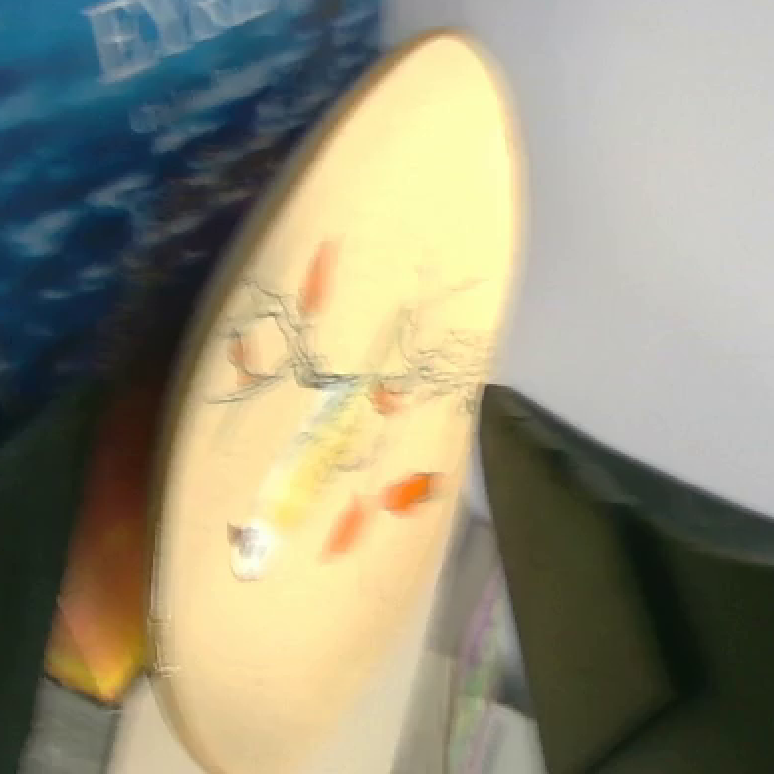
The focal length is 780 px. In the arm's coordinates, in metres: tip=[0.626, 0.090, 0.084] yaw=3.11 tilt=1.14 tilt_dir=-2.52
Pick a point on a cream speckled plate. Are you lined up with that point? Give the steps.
Cream speckled plate: pixel (335, 367)
Spot straight below the gripper: (148, 362)
Gap right in the picture: about 0.066 m
Gap up in the picture: about -0.022 m
Picture right, in the arm's axes = (cos(yaw), sin(yaw)) = (cos(3.11), sin(3.11)) = (-1.000, 0.032)
Picture up, in the arm's axes = (-sin(yaw), cos(yaw)) = (-0.032, -1.000)
Move = gap right * picture right + gap up * picture up = 0.066 * (-1.000, 0.032) + (-0.022) * (-0.032, -1.000) = (-0.065, 0.024) m
Goal = tip + move = (0.626, 0.090) + (-0.065, 0.024) = (0.561, 0.114) m
Distance to move = sqrt((-0.065)^2 + 0.024^2) = 0.069 m
Lined up (within 0.02 m)? 0.069 >= 0.02, so no
